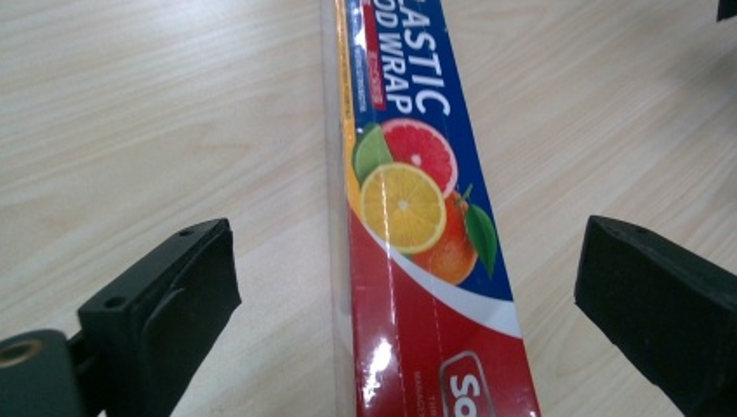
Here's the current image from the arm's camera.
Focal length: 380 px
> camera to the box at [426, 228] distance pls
11.8 centimetres from the camera.
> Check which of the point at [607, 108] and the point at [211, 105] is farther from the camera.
I'd go with the point at [607, 108].
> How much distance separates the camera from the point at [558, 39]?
26.4 centimetres, roughly.
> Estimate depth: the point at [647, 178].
Around 22.1 centimetres.
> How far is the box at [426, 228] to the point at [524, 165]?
About 11.9 centimetres.
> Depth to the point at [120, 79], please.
It's roughly 19.2 centimetres from the lens.
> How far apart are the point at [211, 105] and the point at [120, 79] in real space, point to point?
Roughly 4.8 centimetres.
